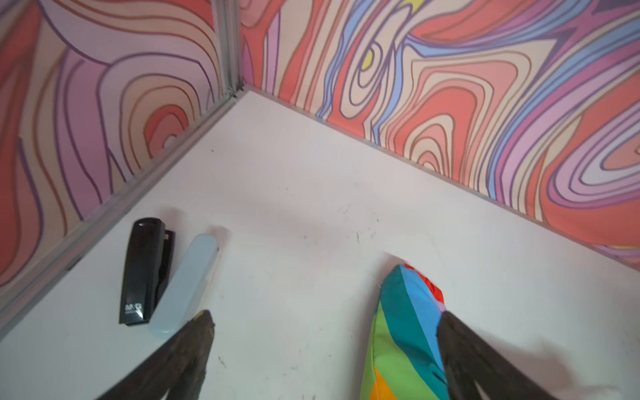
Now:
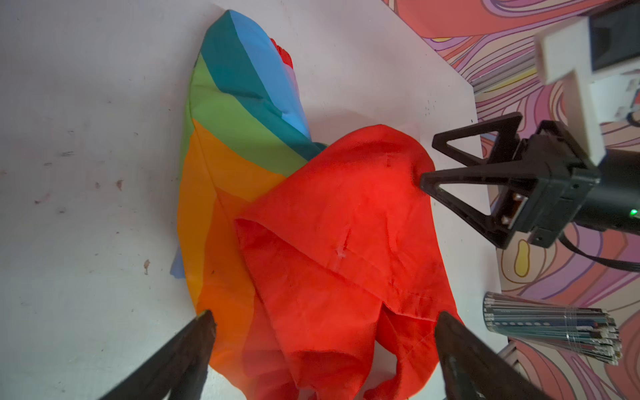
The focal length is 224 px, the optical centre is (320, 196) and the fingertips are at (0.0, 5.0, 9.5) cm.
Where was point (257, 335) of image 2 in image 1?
out of view
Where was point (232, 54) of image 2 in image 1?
[402, 308]
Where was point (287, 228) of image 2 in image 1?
out of view
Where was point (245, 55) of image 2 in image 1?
[412, 309]
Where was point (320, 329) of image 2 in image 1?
out of view
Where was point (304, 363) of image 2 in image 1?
out of view
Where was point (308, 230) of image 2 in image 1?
out of view
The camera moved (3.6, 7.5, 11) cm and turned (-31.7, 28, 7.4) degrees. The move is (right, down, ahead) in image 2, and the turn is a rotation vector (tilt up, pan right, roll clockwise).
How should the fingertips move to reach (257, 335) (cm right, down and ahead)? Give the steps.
Same point in image 1: out of view, so can't triangulate
Depth ≈ 14.7 cm
Right of the camera ≈ -4.1 cm
Down from the camera ≈ 8.6 cm
From the fingertips = (right, down, depth) - fingertips = (-4.1, 8.6, 14.7) - (0.0, 5.0, 9.5) = (-4.1, 3.6, 5.2) cm
Between the fingers? no
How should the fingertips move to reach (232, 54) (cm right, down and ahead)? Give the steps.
Same point in image 1: (402, 308)
Lens distortion: small, but non-square pixels can throw off triangulation
Depth ≈ 20.5 cm
Right of the camera ≈ -8.0 cm
Down from the camera ≈ -12.2 cm
From the fingertips = (right, down, depth) - fingertips = (-8.0, -12.2, 20.5) - (0.0, 5.0, 9.5) = (-8.0, -17.2, 11.0) cm
Between the fingers? no
